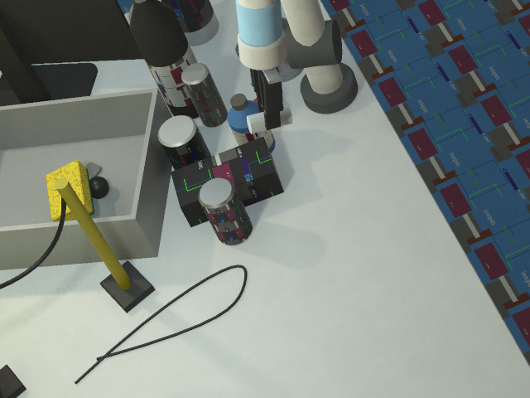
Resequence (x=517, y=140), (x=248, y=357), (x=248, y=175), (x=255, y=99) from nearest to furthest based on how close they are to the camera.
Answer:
1. (x=248, y=357)
2. (x=248, y=175)
3. (x=255, y=99)
4. (x=517, y=140)

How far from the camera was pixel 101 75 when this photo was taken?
277.9cm

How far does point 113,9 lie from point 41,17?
152 millimetres

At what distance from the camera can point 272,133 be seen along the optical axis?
8.306 feet

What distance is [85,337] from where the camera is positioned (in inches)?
94.27

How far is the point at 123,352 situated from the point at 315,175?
18.55 inches

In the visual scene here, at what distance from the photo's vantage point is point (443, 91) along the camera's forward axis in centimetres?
344.3

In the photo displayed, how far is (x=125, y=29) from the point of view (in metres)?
2.553

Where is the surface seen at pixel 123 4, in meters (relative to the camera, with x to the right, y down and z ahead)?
(-0.411, -0.566, 3.968)

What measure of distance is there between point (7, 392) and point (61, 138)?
1.836ft

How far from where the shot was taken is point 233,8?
2.791 m

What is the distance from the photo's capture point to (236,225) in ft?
7.818

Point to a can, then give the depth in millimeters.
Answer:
[182, 142], 2459 millimeters

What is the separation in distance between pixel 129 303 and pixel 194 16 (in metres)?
0.629

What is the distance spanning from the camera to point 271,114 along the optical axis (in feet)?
6.883

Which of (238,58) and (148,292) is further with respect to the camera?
(238,58)

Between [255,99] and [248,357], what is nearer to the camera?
[248,357]

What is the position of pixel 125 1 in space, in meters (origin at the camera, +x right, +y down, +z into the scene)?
(-0.407, -0.576, 3.974)
